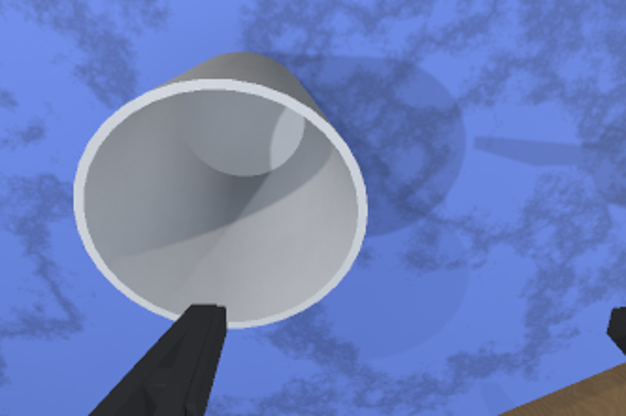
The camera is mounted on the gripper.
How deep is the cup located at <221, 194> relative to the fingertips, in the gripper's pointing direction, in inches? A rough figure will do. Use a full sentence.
The cup located at <221, 194> lies ahead of the gripper tips, along the gripper axis, by 6 in.
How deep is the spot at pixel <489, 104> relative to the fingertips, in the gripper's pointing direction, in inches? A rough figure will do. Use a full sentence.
The spot at pixel <489, 104> lies ahead of the gripper tips, along the gripper axis, by 6 in.
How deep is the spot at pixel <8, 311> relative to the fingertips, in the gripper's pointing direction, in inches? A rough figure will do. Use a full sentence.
The spot at pixel <8, 311> lies ahead of the gripper tips, along the gripper axis, by 6 in.
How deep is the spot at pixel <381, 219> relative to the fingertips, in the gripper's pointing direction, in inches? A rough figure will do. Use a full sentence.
The spot at pixel <381, 219> lies ahead of the gripper tips, along the gripper axis, by 7 in.
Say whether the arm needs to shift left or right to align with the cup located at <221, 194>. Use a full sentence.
The cup located at <221, 194> is positioned to the gripper's left.
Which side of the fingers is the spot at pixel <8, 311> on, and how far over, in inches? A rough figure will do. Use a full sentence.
Measured left/right from the fingertips, the spot at pixel <8, 311> sits 8 in left.
